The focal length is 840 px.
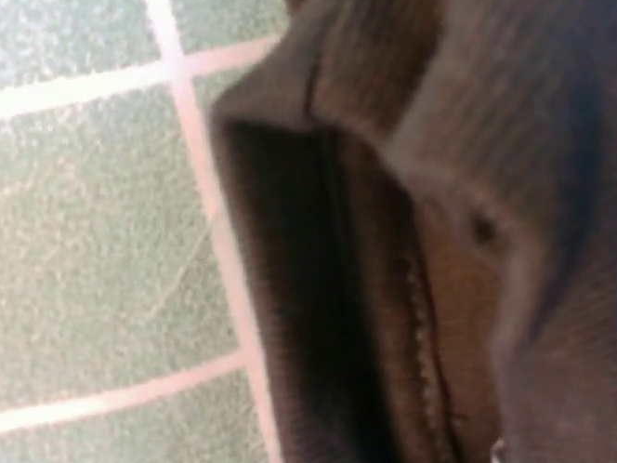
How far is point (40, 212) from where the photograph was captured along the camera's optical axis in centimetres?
10.1

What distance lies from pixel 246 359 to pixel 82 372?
0.02 metres

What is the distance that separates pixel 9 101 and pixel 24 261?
0.02 meters

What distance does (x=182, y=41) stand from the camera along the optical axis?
9.8cm

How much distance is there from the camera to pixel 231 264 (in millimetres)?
107

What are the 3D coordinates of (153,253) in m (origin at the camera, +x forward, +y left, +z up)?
(0.105, 0.019, -0.003)

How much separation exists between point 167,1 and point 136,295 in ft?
0.12

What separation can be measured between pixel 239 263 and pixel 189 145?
0.02 meters

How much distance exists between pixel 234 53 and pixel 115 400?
47 mm

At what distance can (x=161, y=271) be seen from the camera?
0.11 meters

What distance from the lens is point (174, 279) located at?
10.6 centimetres

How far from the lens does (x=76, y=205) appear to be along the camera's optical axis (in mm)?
102

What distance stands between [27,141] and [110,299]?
21 millimetres

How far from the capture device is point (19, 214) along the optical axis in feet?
0.33

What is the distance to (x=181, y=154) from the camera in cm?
10.2

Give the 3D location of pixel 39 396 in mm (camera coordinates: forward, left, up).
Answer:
(108, 34, -21)

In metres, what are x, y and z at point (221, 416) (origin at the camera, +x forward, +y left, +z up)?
(0.114, 0.012, -0.025)

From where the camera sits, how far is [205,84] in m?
0.10
